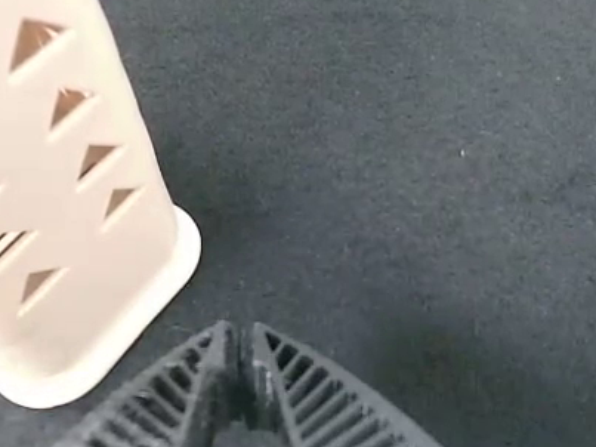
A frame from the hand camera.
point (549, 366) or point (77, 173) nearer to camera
point (77, 173)
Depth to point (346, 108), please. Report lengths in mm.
about 222 millimetres
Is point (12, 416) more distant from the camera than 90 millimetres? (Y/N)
Y
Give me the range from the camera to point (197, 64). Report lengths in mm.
about 237 millimetres
